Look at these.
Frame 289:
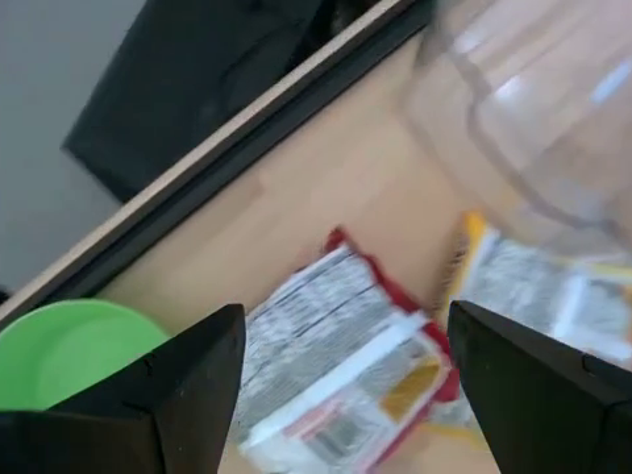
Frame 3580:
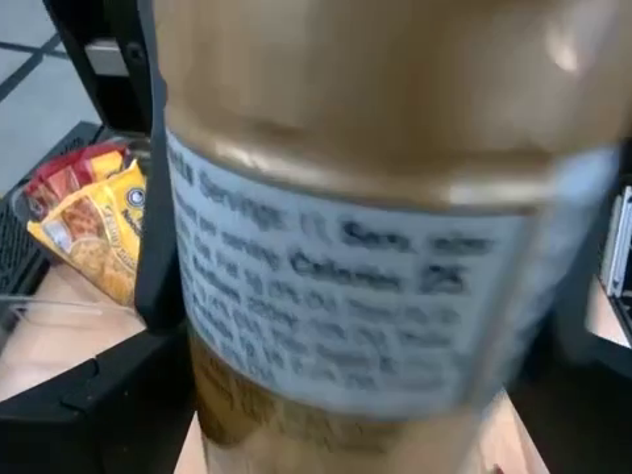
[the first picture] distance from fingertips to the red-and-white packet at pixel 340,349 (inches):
4.3
